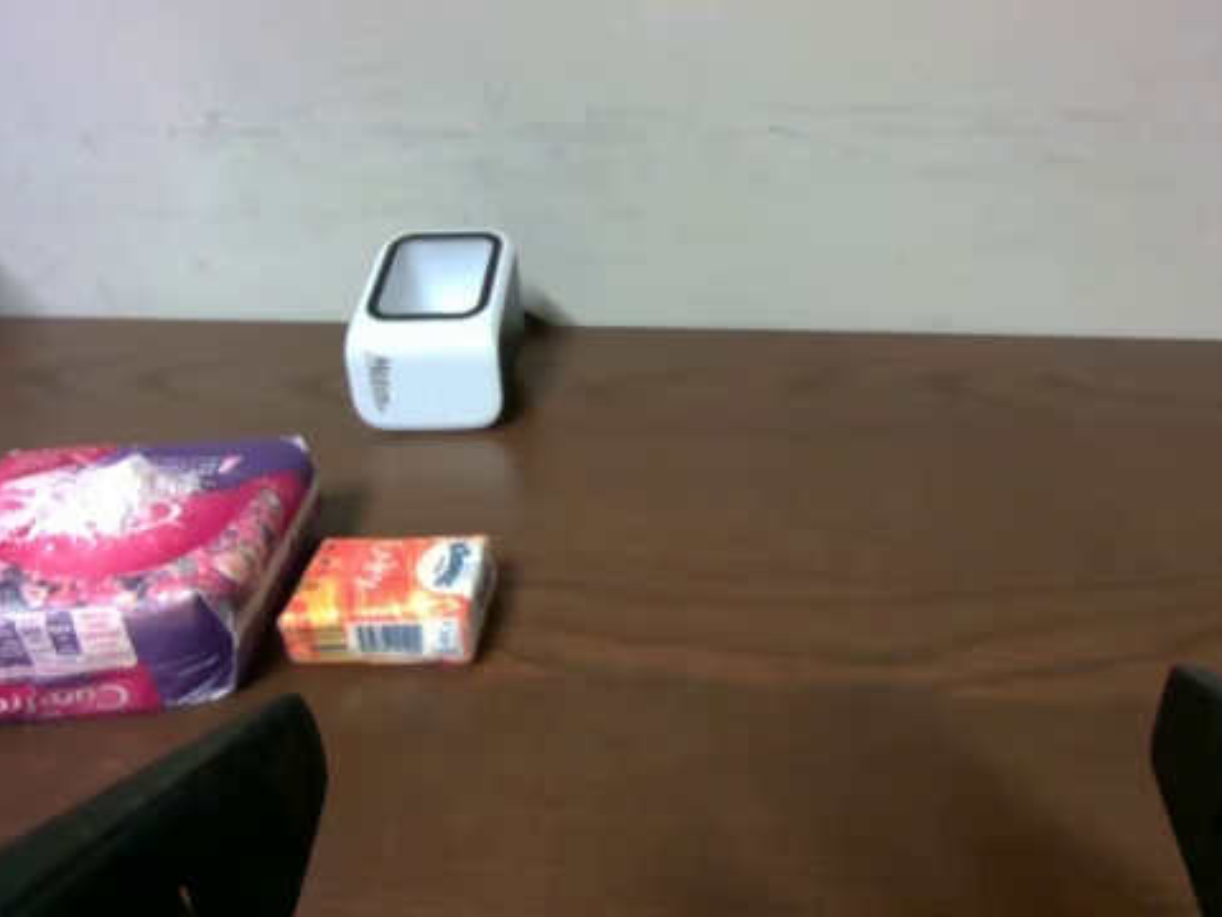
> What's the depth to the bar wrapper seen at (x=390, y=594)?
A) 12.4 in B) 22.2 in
A) 12.4 in
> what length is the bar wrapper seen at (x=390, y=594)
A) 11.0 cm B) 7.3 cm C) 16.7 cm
B) 7.3 cm
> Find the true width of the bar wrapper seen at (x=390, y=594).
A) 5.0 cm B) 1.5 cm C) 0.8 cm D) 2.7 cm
A) 5.0 cm
